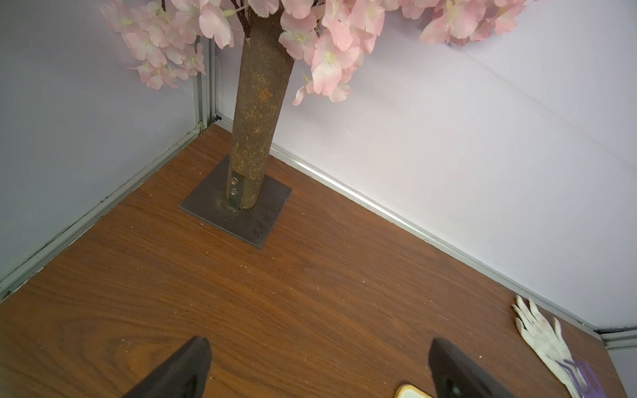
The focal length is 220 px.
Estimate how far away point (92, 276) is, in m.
0.271
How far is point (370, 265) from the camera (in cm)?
43.1
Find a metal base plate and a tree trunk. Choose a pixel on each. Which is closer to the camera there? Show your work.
Metal base plate: at (248, 224), depth ≈ 38.0 cm
Tree trunk: at (266, 61), depth ≈ 21.1 cm
Compare the depths: 21.1 < 38.0
Closer to the camera: tree trunk
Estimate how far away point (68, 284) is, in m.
0.259
